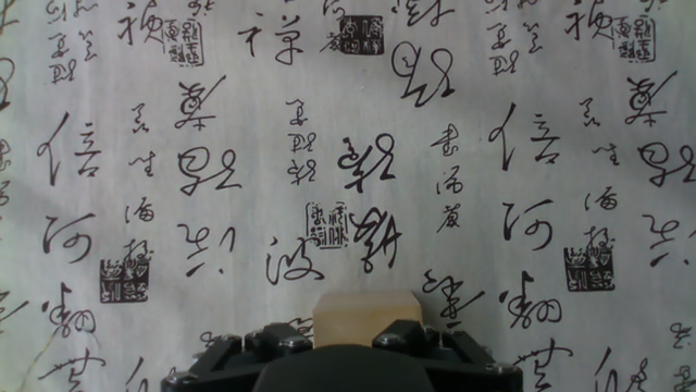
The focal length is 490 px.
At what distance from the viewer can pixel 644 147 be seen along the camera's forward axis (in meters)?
0.329

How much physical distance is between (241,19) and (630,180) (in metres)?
0.283

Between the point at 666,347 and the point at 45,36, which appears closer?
the point at 666,347

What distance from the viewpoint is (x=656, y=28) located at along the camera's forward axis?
33.5cm

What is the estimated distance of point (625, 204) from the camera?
0.326 m

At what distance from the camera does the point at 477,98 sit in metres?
0.333

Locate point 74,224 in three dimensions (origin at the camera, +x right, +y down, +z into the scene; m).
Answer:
(-0.188, 0.022, 0.335)

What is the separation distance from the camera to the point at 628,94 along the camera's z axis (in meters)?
0.333

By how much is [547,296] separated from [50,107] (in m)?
0.361

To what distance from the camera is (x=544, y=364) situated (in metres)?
0.322

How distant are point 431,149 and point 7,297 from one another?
0.303 meters

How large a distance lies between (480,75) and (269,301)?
0.209m

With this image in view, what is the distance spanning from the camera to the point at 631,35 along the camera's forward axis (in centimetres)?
33.5

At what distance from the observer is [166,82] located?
34.1 centimetres

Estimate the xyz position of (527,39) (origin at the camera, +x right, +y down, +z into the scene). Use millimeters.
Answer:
(121, -104, 337)

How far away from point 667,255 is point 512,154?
12.0cm

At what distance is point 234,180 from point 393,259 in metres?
0.121

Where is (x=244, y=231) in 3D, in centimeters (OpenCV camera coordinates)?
(-7.3, 2.7, 33.3)

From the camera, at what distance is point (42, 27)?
345 millimetres
